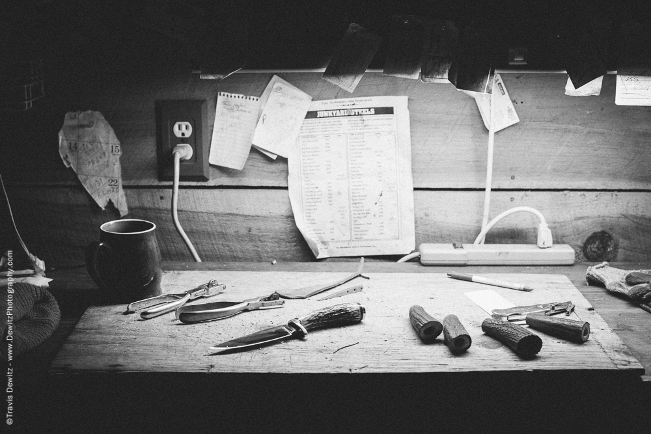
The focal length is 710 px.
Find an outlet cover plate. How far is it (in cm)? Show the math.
Position in the image: (172, 139)
Edge pixels: (179, 99), (186, 180)
Size in the image = sqrt((186 - 179)^2 + (180 - 99)^2) = 81 px
Physical size: about 13.5 cm
Distance = focal length * physical size / size in the image = 710 * 13.5 / 81 = 118.3 cm
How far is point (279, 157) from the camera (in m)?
1.199
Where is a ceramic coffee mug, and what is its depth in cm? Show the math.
Position in the image: (125, 260)
Edge pixels: (121, 220), (131, 302)
Size in the image = sqrt((131 - 121)^2 + (302 - 220)^2) = 83 px
Physical size: about 11.7 cm
Distance = focal length * physical size / size in the image = 710 * 11.7 / 83 = 100.1 cm
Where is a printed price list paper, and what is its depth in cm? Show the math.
Position in the image: (354, 177)
Edge pixels: (354, 99), (354, 255)
Size in the image = 255 - 99 = 156 px
Physical size: about 26.4 cm
Distance = focal length * physical size / size in the image = 710 * 26.4 / 156 = 120.2 cm
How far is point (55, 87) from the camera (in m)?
1.162
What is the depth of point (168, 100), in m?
1.171
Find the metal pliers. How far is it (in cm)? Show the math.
Position in the image: (226, 309)
Edge pixels: (176, 315), (283, 300)
Size in the image = sqrt((283 - 176)^2 + (315 - 300)^2) = 108 px
Physical size: about 15.0 cm
Distance = focal length * physical size / size in the image = 710 * 15.0 / 108 = 98.6 cm
